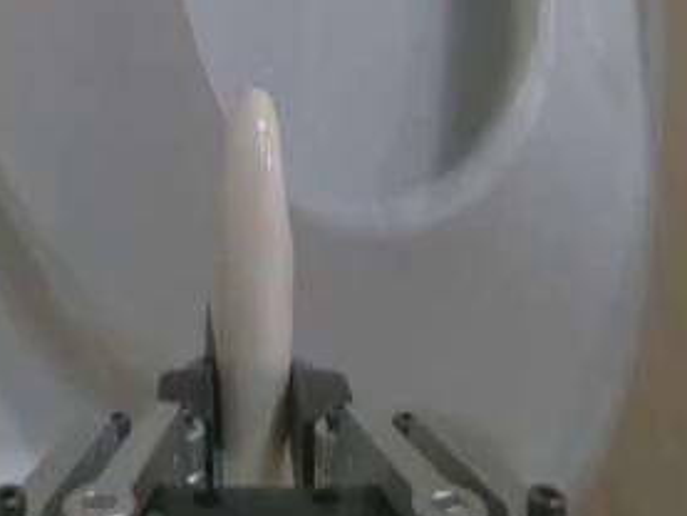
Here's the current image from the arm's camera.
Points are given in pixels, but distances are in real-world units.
The segment joining pixel (157,192) and pixel (601,234) has a length of 220 mm.
Depth comparison of pixel (157,192) and pixel (601,234): the farther is pixel (601,234).
Of the two, pixel (100,88) and pixel (584,88), the one nearest the camera is pixel (100,88).
The actual distance between pixel (100,88) and pixel (474,321) is close to 185 mm.
